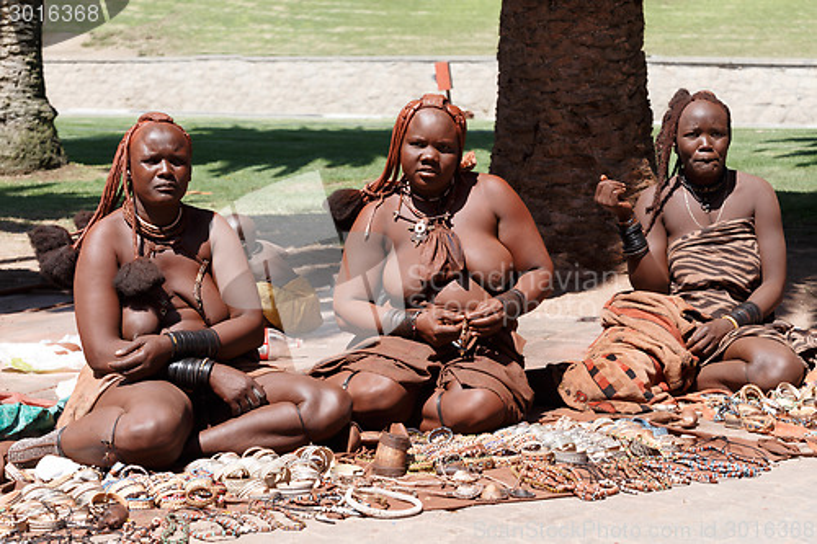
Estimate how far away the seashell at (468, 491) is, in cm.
419.1
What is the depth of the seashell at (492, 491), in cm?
418.0
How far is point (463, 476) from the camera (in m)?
4.332
